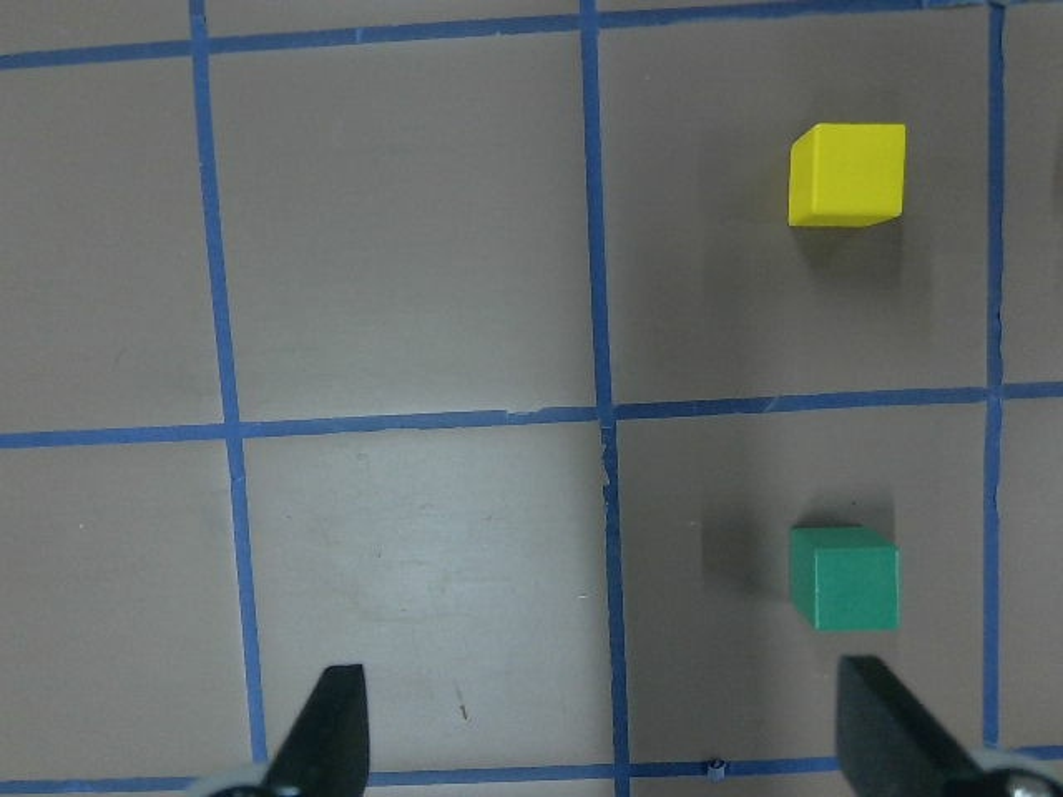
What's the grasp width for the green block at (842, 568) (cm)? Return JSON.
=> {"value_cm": 6.1}
